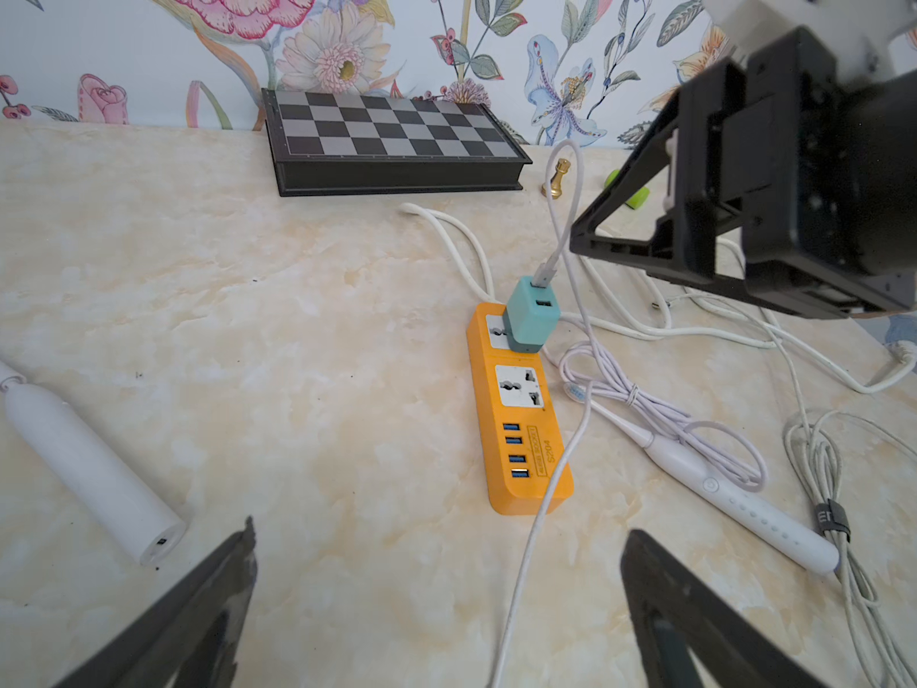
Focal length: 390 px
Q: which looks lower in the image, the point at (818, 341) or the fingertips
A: the fingertips
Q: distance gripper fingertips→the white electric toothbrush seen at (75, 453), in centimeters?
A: 23.2
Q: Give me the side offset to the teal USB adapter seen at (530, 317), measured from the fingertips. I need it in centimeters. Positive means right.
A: 6.7
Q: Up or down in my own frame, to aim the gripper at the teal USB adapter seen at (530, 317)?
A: down
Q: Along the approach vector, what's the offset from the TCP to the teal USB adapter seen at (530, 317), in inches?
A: 7.8
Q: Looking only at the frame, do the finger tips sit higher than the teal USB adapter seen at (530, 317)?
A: no
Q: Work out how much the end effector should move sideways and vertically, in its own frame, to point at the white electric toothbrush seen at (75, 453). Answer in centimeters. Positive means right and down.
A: -20.1, 6.2
